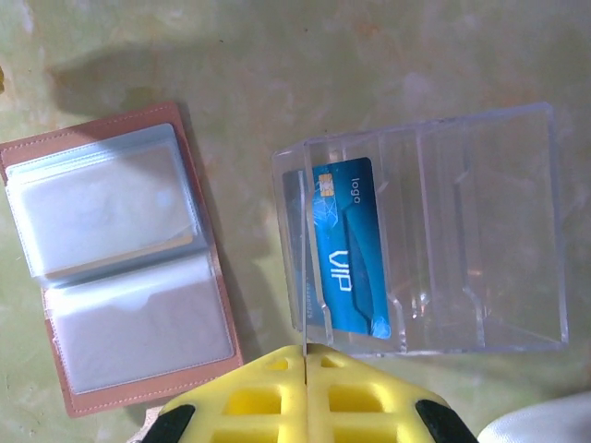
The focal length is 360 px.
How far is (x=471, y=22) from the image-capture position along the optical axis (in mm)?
200

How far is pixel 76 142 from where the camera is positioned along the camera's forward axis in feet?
0.644

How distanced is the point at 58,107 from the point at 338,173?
0.163 meters

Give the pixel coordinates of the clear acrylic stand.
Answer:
(461,231)

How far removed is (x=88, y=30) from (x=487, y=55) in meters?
0.225

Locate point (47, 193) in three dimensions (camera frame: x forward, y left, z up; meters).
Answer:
(0.192, 0.135, 0.016)

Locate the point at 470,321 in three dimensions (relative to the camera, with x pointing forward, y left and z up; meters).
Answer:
(0.215, -0.104, -0.060)

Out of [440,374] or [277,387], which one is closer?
[277,387]

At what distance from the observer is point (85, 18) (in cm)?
19.7

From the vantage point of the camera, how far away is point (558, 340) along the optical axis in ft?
0.711

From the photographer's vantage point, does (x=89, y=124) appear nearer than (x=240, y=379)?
No

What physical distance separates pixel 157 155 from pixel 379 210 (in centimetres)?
11.9

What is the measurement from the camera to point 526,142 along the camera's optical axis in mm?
206

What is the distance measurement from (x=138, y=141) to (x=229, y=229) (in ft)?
0.223

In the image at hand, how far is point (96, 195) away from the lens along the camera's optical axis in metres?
0.192

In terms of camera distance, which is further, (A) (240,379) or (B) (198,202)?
(B) (198,202)

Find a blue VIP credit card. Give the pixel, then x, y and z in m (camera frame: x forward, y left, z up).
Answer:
(349, 247), at (0.175, -0.025, -0.013)

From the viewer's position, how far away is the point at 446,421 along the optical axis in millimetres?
57

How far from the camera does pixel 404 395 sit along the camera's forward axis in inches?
2.54
